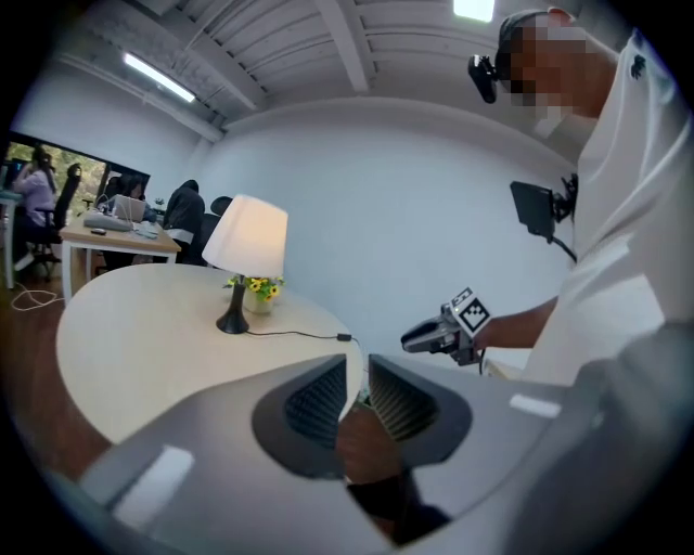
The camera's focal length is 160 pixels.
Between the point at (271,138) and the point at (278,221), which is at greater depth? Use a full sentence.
Measured from the camera, the farther of the point at (271,138) and the point at (278,221) is the point at (271,138).
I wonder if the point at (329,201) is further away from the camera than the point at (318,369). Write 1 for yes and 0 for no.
1
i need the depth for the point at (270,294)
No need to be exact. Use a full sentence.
From the lens, the point at (270,294) is about 51 cm away.
